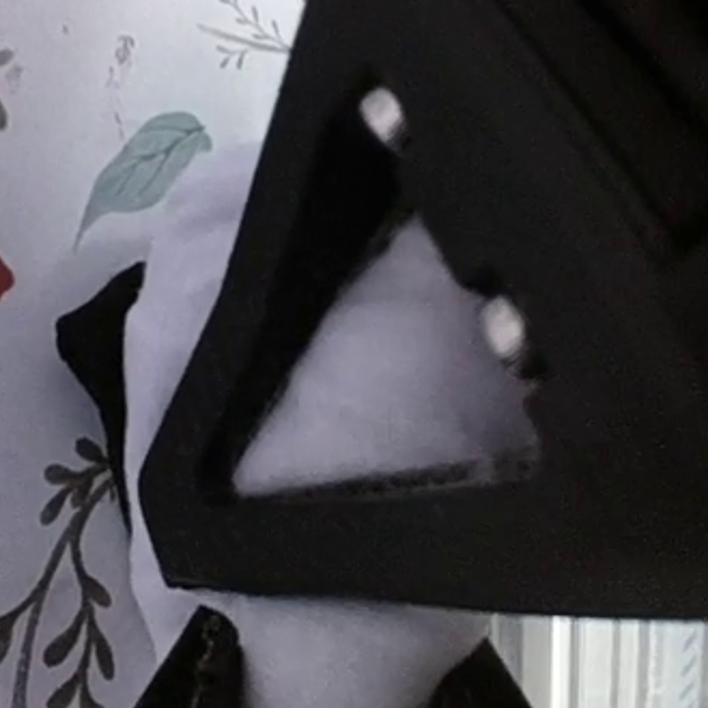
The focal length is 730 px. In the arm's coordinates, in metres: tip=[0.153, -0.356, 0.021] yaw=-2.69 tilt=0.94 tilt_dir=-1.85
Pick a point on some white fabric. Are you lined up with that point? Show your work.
White fabric: pixel (399, 388)
Where the gripper would land, going straight down: (329, 631)
Gap right in the image: about -0.016 m (measured parallel to the ground, though from here the point appears right of the landing spot)
Gap up in the image: about 0.033 m
Image right, in the arm's axes = (cos(yaw), sin(yaw)) = (cos(-2.69), sin(-2.69)) = (-0.900, -0.436)
Image up, in the arm's axes = (-sin(yaw), cos(yaw)) = (0.436, -0.900)
Move = gap right * image right + gap up * image up = -0.016 * (-0.900, -0.436) + 0.033 * (0.436, -0.900) = (0.029, -0.023) m
Goal = tip + move = (0.153, -0.356) + (0.029, -0.023) = (0.182, -0.379) m
Distance to move = sqrt(0.029^2 + (-0.023)^2) = 0.037 m
Lined up (within 0.02 m)? 0.037 >= 0.02, so no
